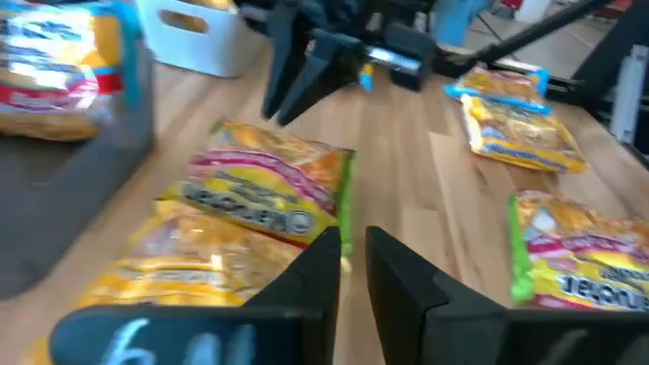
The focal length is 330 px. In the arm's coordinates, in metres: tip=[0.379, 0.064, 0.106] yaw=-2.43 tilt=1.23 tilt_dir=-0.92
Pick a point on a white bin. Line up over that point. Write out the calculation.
White bin: pixel (217, 52)
Going straight down, the gripper lands: below the picture
Offset right in the picture ~ -0.133 m
Offset up in the picture ~ 0.335 m
Picture right, in the arm's axes = (cos(yaw), sin(yaw)) = (cos(-2.43), sin(-2.43)) = (-0.757, -0.653)
Picture up, in the arm's axes = (-sin(yaw), cos(yaw)) = (0.653, -0.757)
Move = offset right * picture right + offset up * picture up = -0.133 * (-0.757, -0.653) + 0.335 * (0.653, -0.757) = (0.319, -0.167) m
New position = tip + move = (0.379, 0.064) + (0.319, -0.167) = (0.698, -0.103) m
Length of the move = sqrt(0.319**2 + (-0.167)**2) = 0.360 m
Lined up before moving (within 0.02 m)? 0.360 >= 0.02, so no
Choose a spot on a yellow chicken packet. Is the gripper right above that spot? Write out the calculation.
Yellow chicken packet: pixel (580, 249)
Going straight down, the gripper lands: below the picture
Offset right in the picture ~ 0.207 m
Offset up in the picture ~ 0.093 m
Picture right, in the arm's axes = (cos(yaw), sin(yaw)) = (cos(-2.43), sin(-2.43)) = (-0.757, -0.653)
Picture up, in the arm's axes = (-sin(yaw), cos(yaw)) = (0.653, -0.757)
Move = offset right * picture right + offset up * picture up = 0.207 * (-0.757, -0.653) + 0.093 * (0.653, -0.757) = (-0.096, -0.206) m
New position = tip + move = (0.379, 0.064) + (-0.096, -0.206) = (0.283, -0.142) m
Length of the move = sqrt((-0.096)**2 + (-0.206)**2) = 0.227 m
Lined up (within 0.02 m)? 0.227 >= 0.02, so no
